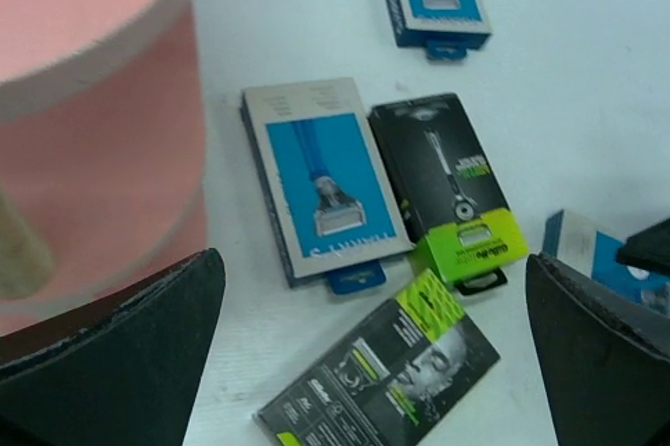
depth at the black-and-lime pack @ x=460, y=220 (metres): 0.504
